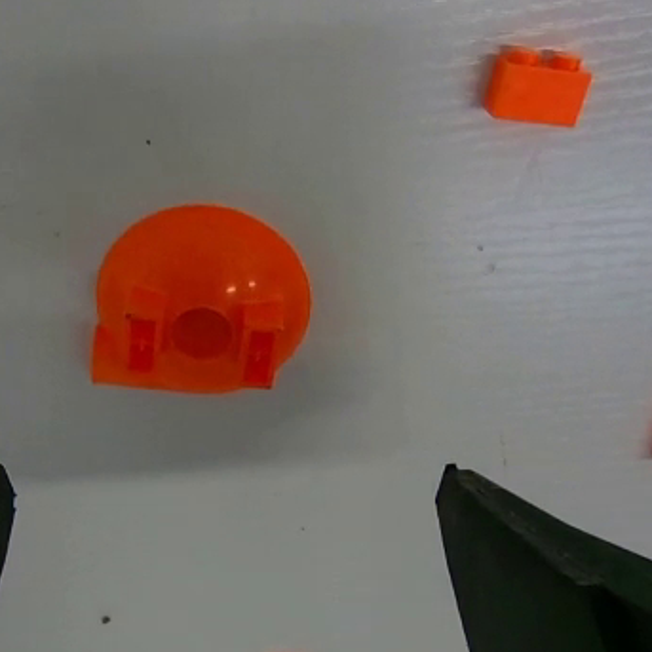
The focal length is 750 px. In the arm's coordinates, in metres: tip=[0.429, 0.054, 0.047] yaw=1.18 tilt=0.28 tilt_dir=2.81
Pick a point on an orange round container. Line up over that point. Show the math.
Orange round container: pixel (204, 299)
Spot straight below the gripper: (229, 382)
Error right in the image ≈ -0.004 m
Error up in the image ≈ 0.030 m
Image right, in the arm's axes = (cos(yaw), sin(yaw)) = (cos(1.18), sin(1.18)) = (0.381, 0.925)
Image up, in the arm's axes = (-sin(yaw), cos(yaw)) = (-0.925, 0.381)
Move = error right · image right + error up · image up = -0.004 · (0.381, 0.925) + 0.030 · (-0.925, 0.381) = (-0.029, 0.008) m
Target = tip + move = (0.429, 0.054) + (-0.029, 0.008) = (0.400, 0.062) m
Distance to move = √((-0.029)² + 0.008²) = 0.030 m
Lined up before the move (within 0.02 m)? 0.030 ≥ 0.02, so no
